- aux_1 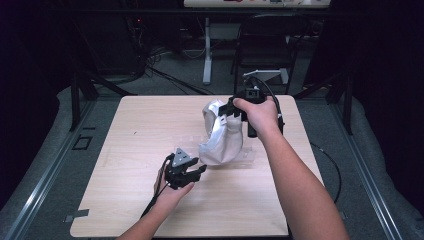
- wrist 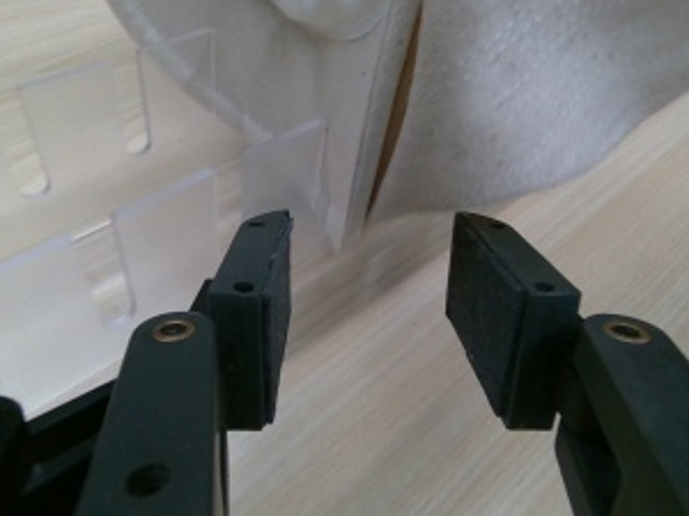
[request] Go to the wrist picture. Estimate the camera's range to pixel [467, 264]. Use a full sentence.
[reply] The camera sees pixel [467, 264] at a depth of 105 mm.
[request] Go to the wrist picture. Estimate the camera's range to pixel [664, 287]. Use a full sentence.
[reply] From where the picture was taken, pixel [664, 287] is about 215 mm away.
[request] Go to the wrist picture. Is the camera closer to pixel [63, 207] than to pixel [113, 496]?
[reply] No
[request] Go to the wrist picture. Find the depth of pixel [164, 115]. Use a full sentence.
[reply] The distance from the camera to pixel [164, 115] is 190 mm.
